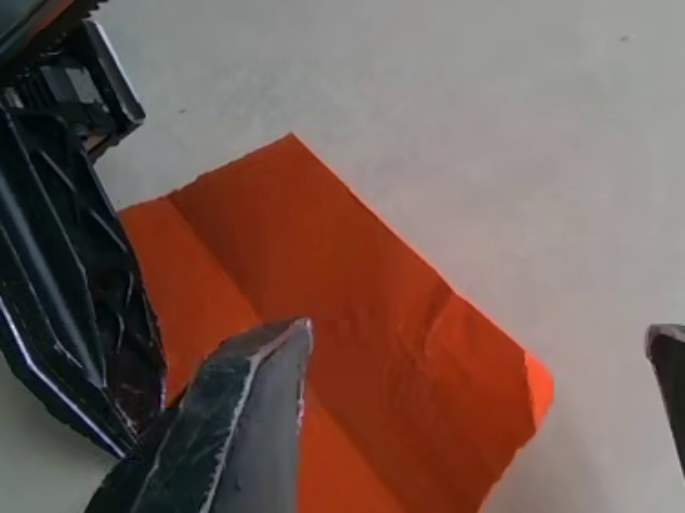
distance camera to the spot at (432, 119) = 182 millimetres.
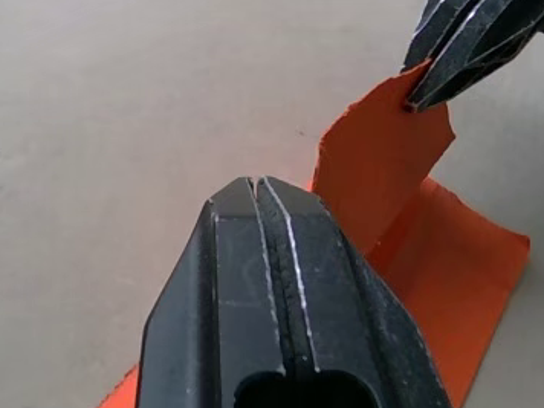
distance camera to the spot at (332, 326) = 64 millimetres.
